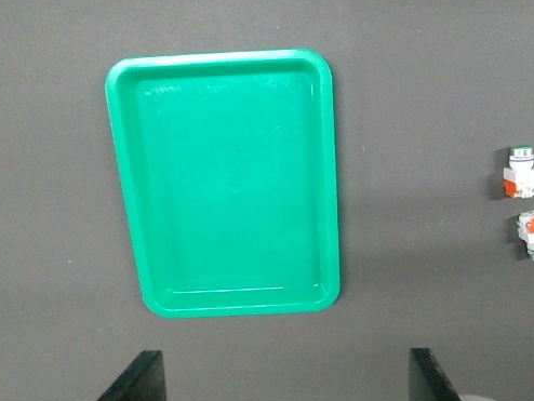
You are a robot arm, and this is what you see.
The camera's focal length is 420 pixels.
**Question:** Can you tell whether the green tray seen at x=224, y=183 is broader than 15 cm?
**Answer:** Yes.

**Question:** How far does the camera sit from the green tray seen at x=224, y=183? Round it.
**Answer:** About 54 cm.

